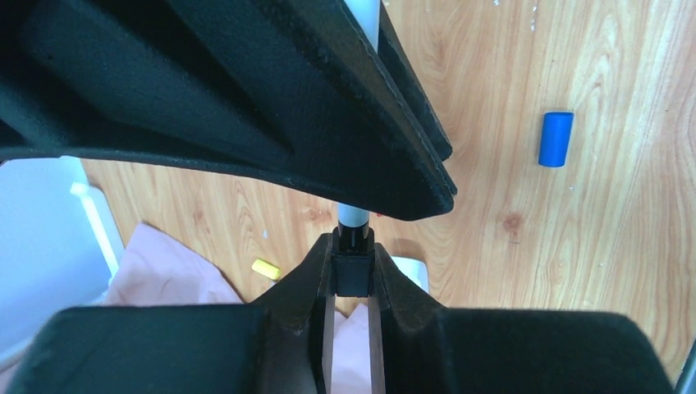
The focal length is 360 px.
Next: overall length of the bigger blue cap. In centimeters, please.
3.2

